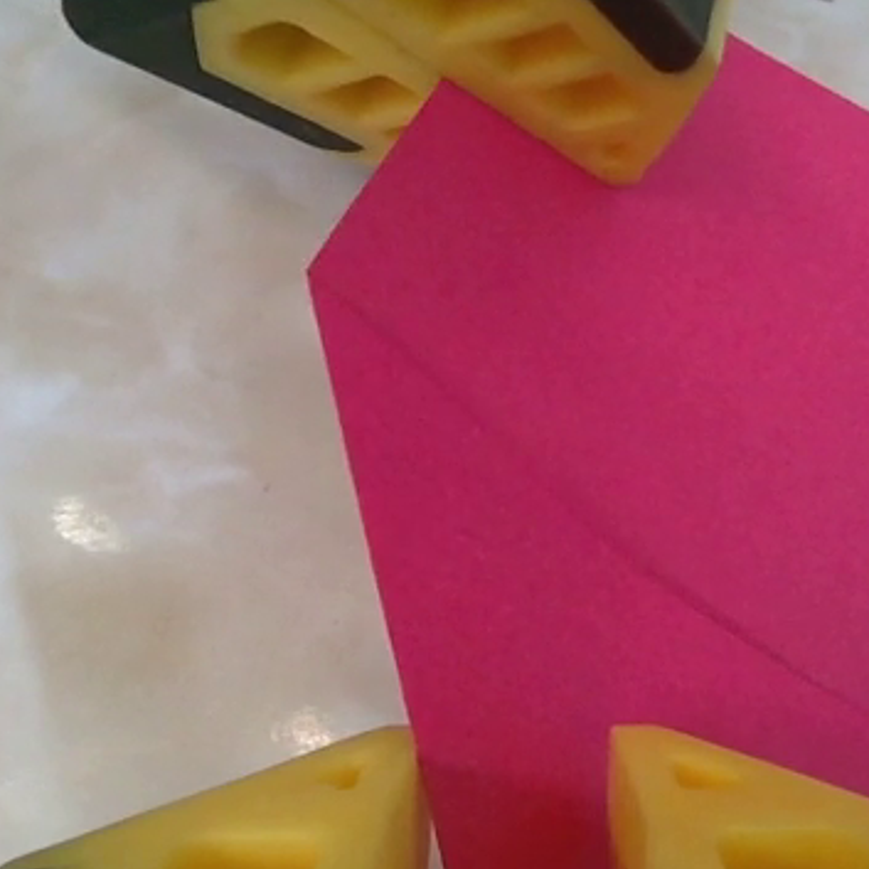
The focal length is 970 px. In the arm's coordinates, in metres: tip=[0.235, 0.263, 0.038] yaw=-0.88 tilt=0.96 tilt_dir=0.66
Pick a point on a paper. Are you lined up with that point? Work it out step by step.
Paper: pixel (646, 409)
Where the gripper would land if lowered vertically: (520, 787)
Error right in the image ≈ 0.017 m
Error up in the image ≈ 0.049 m
Image right, in the arm's axes = (cos(yaw), sin(yaw)) = (cos(-0.88), sin(-0.88)) = (0.637, -0.771)
Image up, in the arm's axes = (-sin(yaw), cos(yaw)) = (0.771, 0.637)
Move = error right × image right + error up × image up = 0.017 × (0.637, -0.771) + 0.049 × (0.771, 0.637) = (0.049, 0.018) m
Target = tip + move = (0.235, 0.263) + (0.049, 0.018) = (0.284, 0.281) m
Length of the move = √(0.049² + 0.018²) = 0.052 m
Lined up (within 0.02 m)? 0.052 ≥ 0.02, so no
